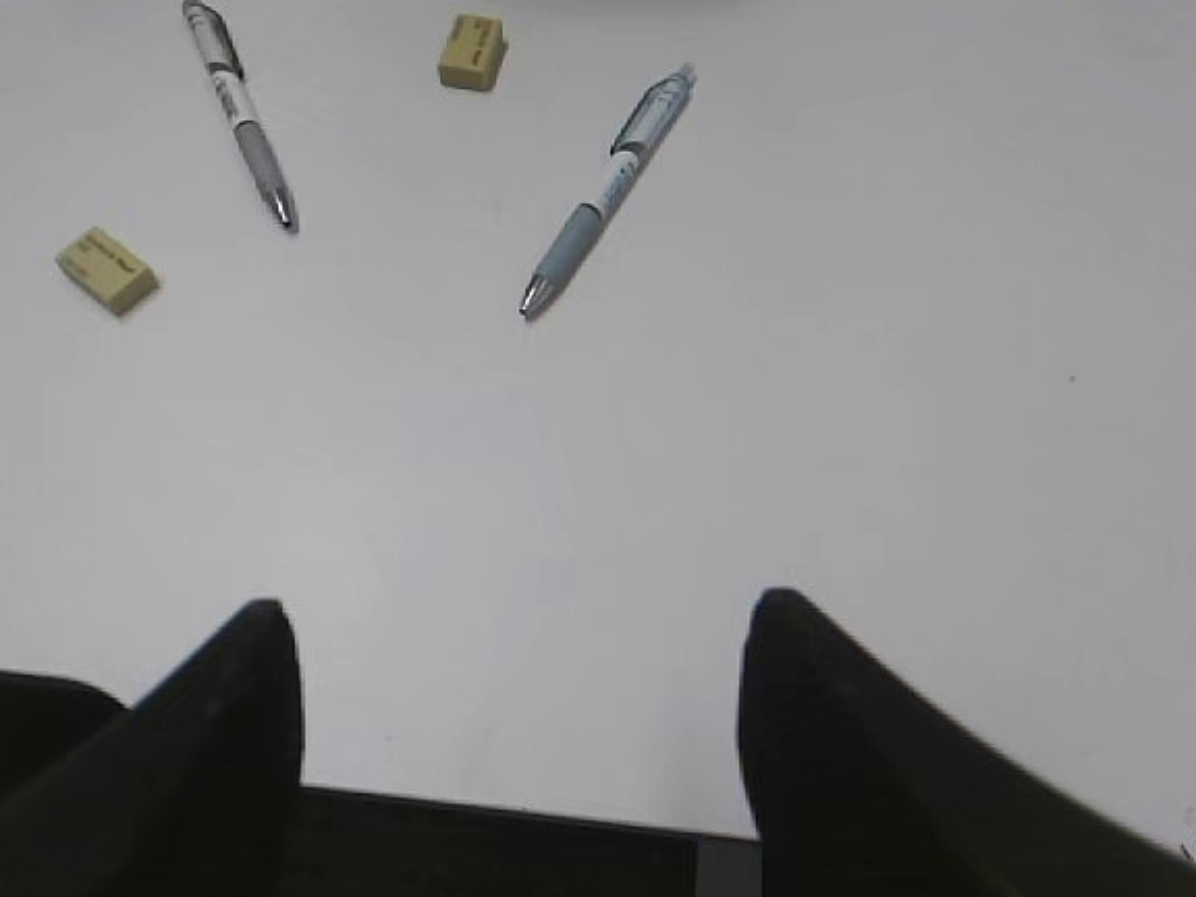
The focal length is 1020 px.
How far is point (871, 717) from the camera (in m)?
0.090
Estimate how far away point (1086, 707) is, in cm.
31.9
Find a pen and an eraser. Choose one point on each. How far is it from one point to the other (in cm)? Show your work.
Pen: pixel (663, 102), depth ≈ 42.6 cm
Eraser: pixel (96, 260), depth ≈ 38.9 cm
Offset across the image ≈ 23.2 cm
Depth offset = 42.6 - 38.9 = 3.7 cm
Distance = √(offset across the image² + depth offset²) = √(23.2² + 3.7²) = 23.5 cm
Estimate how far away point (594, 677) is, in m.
0.325
